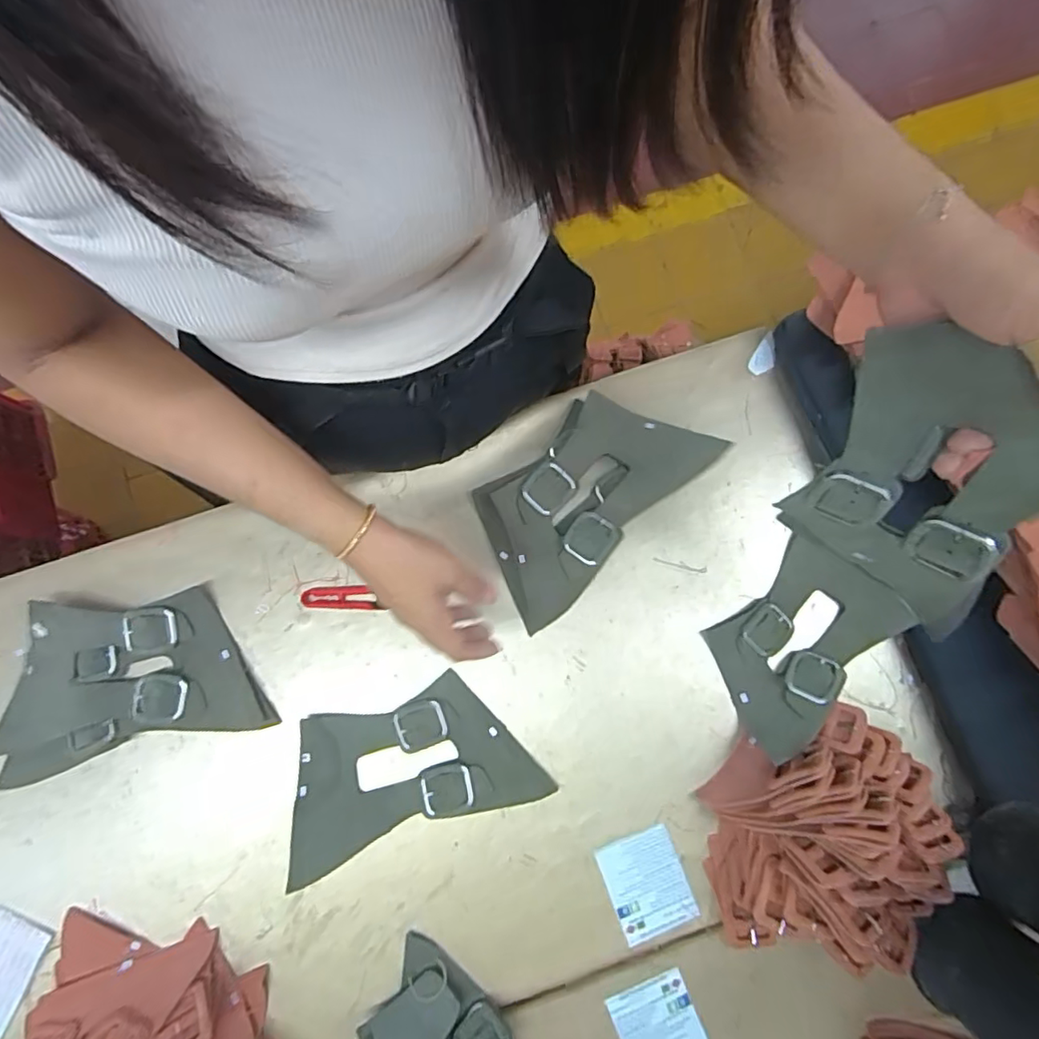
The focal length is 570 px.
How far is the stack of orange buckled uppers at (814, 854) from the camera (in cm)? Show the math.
Edges: (850, 704), (850, 970)
True span ≈ 23.0 cm
Span in the image = 970 - 704 = 266 px
Distance = focal length × true span / span in the image = 570 × 23.0 / 266 = 49.3 cm
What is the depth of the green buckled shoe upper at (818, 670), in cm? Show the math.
Edges: (883, 585), (744, 733)
True span ≈ 19.6 cm
Span in the image = √((883 - 744)² + (733 - 585)²) = 203 px
Distance = focal length × true span / span in the image = 570 × 19.6 / 203 = 55.0 cm
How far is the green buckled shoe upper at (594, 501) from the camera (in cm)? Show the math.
Edges: (528, 635), (725, 440)
True span ≈ 27.6 cm
Span in the image = √((725 - 528)² + (635 - 440)²) = 277 px
Distance = focal length × true span / span in the image = 570 × 27.6 / 277 = 56.8 cm
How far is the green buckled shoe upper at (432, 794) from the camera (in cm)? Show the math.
Edges: (285, 886), (557, 785)
True span ≈ 27.1 cm
Span in the image = √((557 - 285)² + (886 - 785)²) = 290 px
Distance = focal length × true span / span in the image = 570 × 27.1 / 290 = 53.3 cm
